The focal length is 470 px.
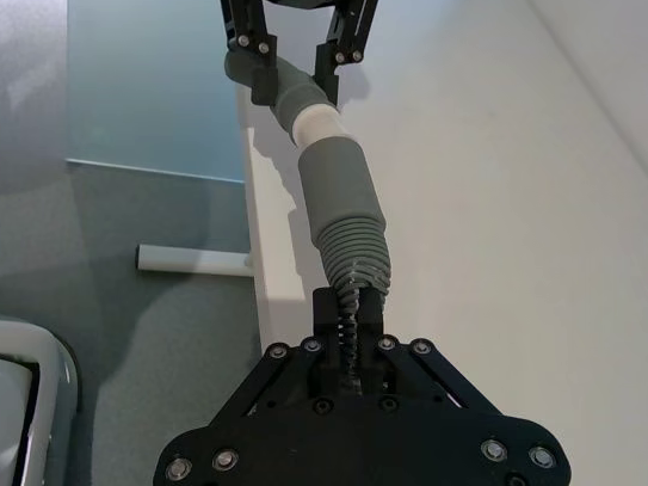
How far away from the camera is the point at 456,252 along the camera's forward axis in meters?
0.362

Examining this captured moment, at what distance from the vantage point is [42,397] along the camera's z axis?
2.208 feet

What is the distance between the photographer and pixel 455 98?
1.636ft

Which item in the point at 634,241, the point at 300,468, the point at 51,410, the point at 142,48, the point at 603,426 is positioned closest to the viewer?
the point at 300,468

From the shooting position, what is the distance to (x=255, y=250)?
11.02 inches

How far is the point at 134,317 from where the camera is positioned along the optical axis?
1.180 metres

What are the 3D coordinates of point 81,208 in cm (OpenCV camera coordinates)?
(-67.3, -9.6, 129.9)

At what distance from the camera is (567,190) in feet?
1.559

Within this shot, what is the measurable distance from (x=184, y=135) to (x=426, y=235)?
3.625 feet

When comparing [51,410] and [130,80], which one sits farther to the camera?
[130,80]

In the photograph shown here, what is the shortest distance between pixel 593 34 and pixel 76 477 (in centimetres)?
122.6

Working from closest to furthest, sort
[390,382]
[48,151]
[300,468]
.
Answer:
1. [300,468]
2. [390,382]
3. [48,151]

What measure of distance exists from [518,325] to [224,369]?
37.65 inches

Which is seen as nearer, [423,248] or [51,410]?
[423,248]

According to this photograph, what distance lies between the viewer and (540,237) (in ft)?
1.354

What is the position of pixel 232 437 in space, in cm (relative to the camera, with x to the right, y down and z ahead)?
(-2.3, 4.8, 11.6)

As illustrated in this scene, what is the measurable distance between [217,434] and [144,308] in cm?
117.0

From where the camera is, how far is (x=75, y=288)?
1.177m

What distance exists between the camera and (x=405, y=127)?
1.429ft

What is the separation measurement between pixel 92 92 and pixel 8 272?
0.491 metres

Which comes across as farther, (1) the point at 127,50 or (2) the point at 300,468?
(1) the point at 127,50

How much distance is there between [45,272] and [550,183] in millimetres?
1174

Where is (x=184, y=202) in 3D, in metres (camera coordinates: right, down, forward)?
(-0.416, -0.121, 1.399)
